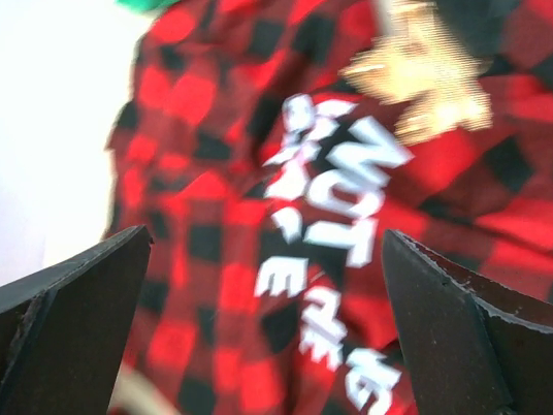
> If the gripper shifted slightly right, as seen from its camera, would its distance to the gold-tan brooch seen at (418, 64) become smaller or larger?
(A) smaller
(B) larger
A
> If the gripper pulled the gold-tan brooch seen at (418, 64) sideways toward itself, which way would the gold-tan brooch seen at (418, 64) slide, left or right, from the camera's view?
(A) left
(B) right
A
